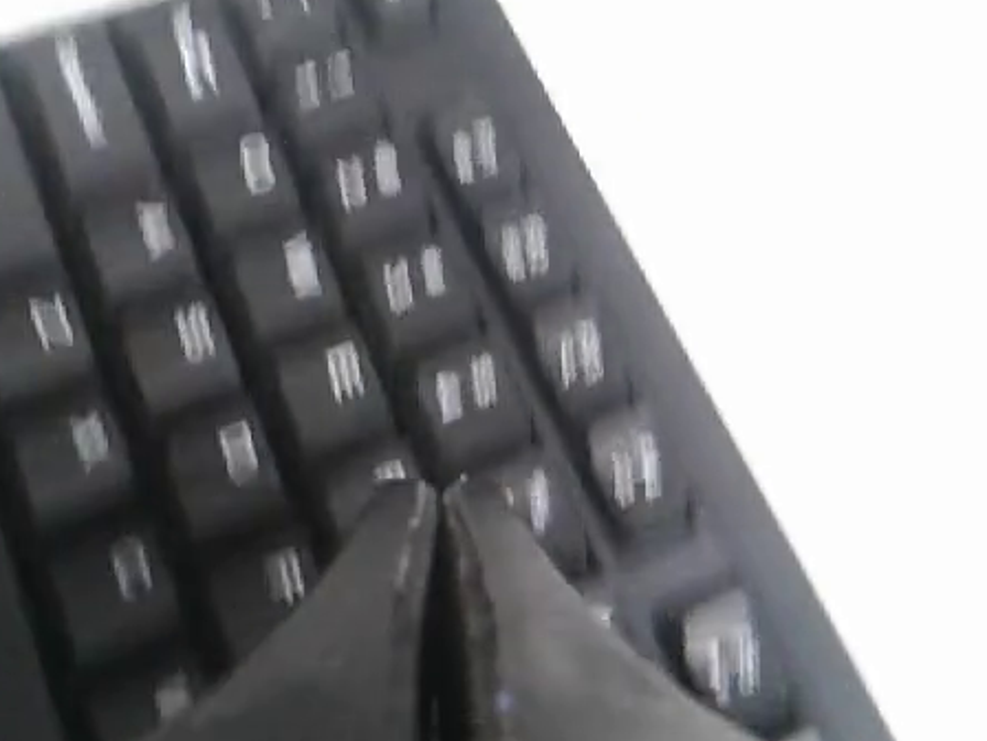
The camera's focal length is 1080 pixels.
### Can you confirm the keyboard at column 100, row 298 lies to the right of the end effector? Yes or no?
No

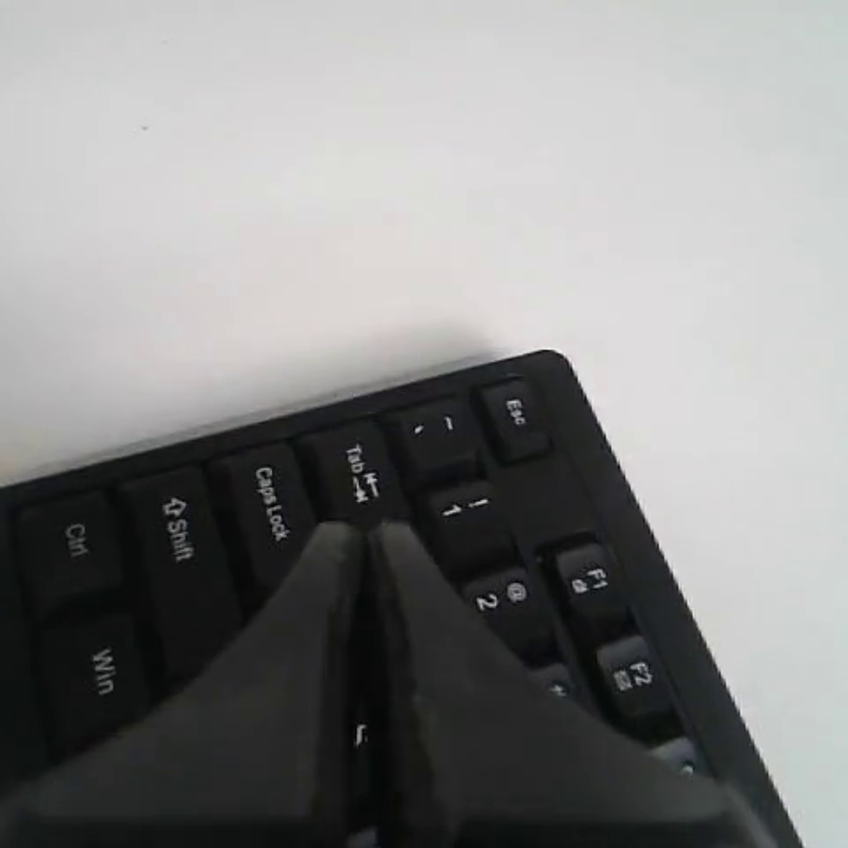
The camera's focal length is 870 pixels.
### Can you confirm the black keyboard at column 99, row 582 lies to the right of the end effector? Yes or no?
No

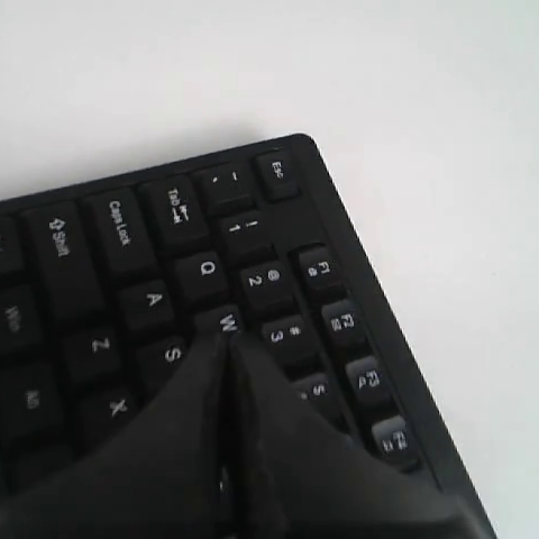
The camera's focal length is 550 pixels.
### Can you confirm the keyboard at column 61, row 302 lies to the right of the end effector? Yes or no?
No

